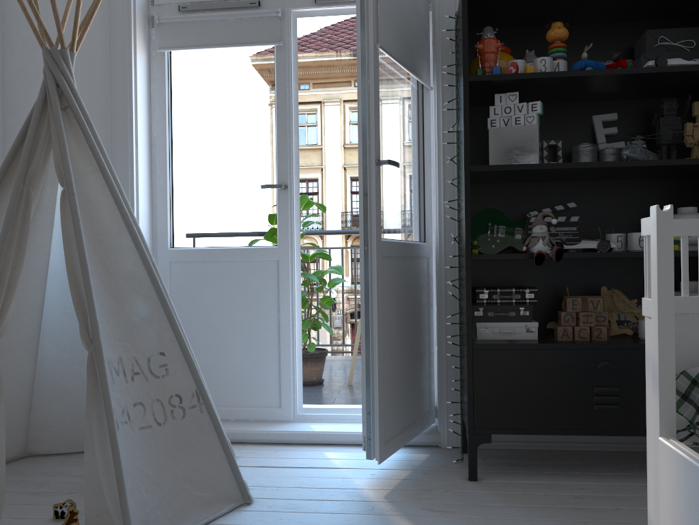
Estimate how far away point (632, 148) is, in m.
2.087
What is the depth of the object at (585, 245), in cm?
212.8
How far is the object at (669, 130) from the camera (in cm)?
217.7
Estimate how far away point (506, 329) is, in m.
2.197
